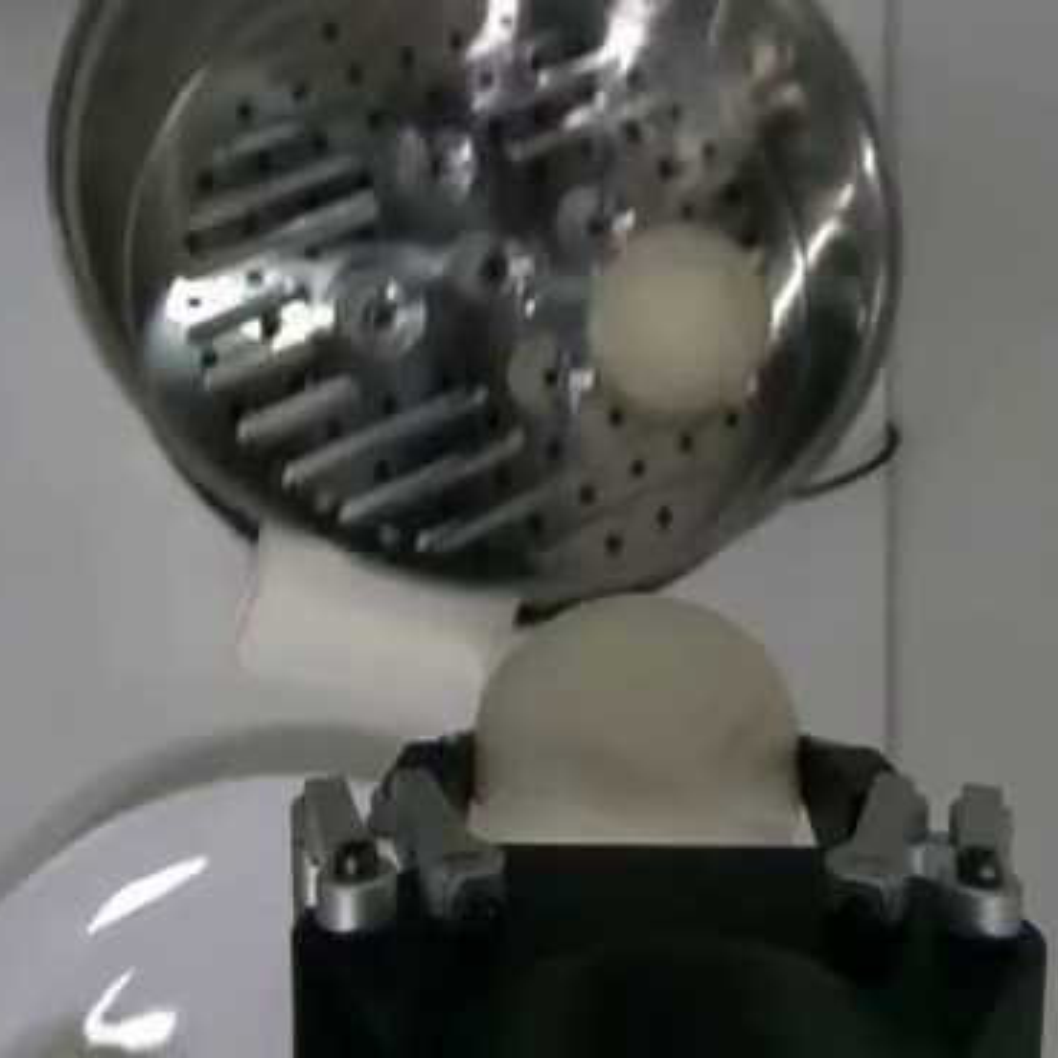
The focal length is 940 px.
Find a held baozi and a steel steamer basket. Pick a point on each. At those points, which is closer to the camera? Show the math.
Held baozi: at (631, 714), depth ≈ 22.8 cm
Steel steamer basket: at (464, 277), depth ≈ 39.4 cm
Compare the depths: 22.8 < 39.4
Closer to the camera: held baozi
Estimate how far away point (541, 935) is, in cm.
14.6
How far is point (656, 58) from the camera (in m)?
0.43
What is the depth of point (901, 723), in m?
0.54
